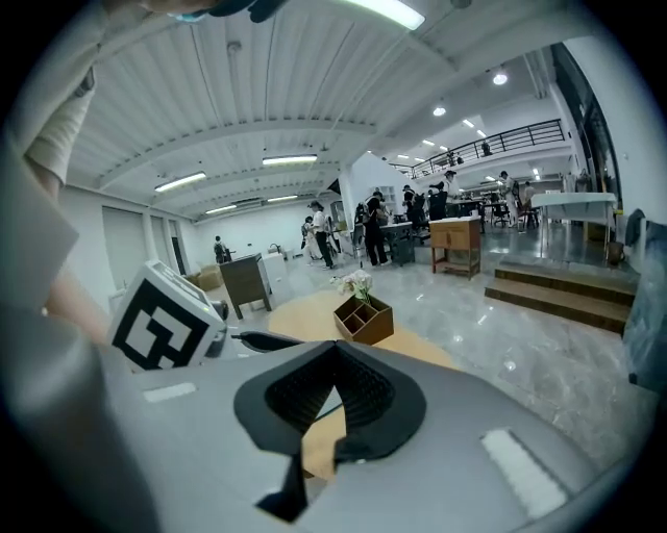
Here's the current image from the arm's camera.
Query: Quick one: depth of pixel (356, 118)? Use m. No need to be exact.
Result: About 2.17 meters.
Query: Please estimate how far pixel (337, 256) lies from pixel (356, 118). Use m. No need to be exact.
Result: Straight line: 3.35 meters.
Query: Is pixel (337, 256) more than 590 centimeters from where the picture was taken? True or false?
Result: false
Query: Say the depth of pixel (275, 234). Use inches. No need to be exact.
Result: It's about 183 inches away.
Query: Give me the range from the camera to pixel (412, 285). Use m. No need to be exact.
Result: Somewhere near 1.89 meters.
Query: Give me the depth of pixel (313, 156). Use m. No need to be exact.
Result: Close to 2.89 meters.
